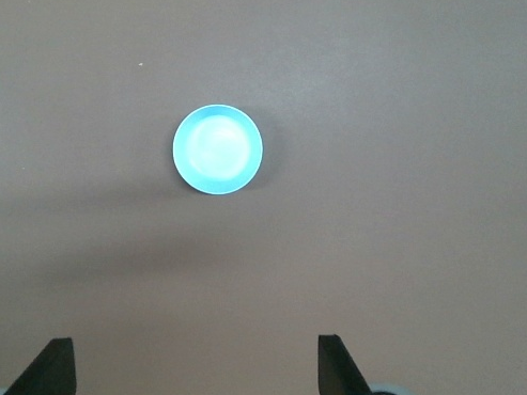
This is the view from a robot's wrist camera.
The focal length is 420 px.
whats the distance to the blue bowl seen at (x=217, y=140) from the gripper fingers
Measure in cm. Reply in plain English.

I'd put it at 44.6cm.

